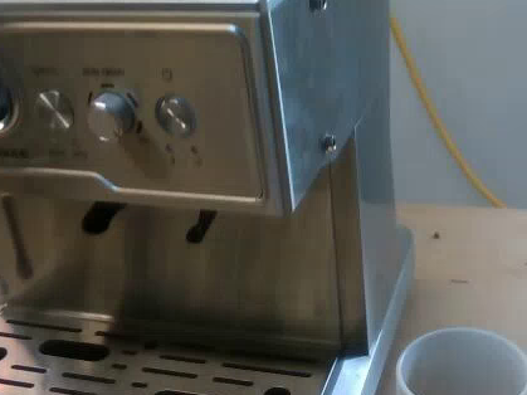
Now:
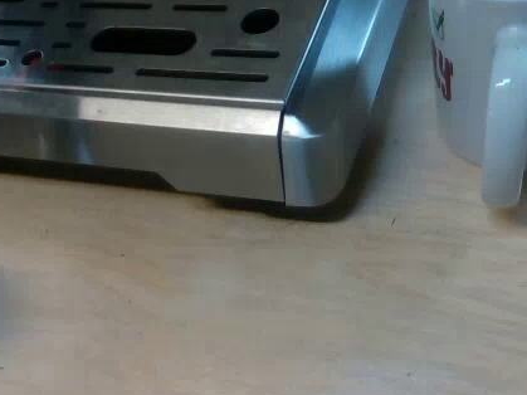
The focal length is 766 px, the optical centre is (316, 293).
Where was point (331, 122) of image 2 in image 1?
out of view
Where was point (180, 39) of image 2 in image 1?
out of view
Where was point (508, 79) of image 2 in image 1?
out of view
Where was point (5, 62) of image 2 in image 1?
out of view
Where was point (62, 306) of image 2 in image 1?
out of view
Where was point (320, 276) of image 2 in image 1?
out of view
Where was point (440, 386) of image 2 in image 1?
out of view
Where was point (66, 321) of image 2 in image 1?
out of view
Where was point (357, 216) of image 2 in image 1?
out of view
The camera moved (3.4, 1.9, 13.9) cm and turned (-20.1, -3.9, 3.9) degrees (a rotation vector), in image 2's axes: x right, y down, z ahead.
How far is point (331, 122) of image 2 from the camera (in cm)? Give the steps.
Same point in image 1: out of view, so can't triangulate
Depth by eye ≈ 33.3 cm
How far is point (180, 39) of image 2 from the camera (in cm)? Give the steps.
Same point in image 1: out of view, so can't triangulate
Depth by eye ≈ 37.8 cm
